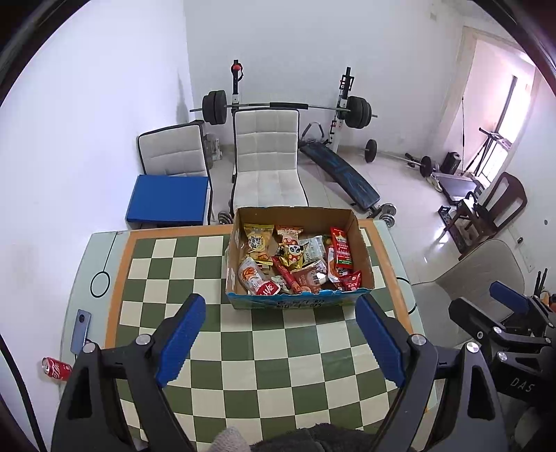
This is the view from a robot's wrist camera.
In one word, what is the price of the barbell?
Unknown
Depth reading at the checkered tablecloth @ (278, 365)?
The range from the camera to the checkered tablecloth @ (278, 365) is 421 mm.
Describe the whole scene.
A table with a green and white checkered top stands in a white-walled room, with an open box of packaged snacks near its far edge. Behind it are pale padded chairs, a weight bench and a barbell on a rack, with more exercise gear to the right. Black and blue gripper parts reach in from the bottom of the view.
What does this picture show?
It shows a box of colorful snack packets on a checkered table, seen from above between robot gripper parts, with gym equipment in the background.
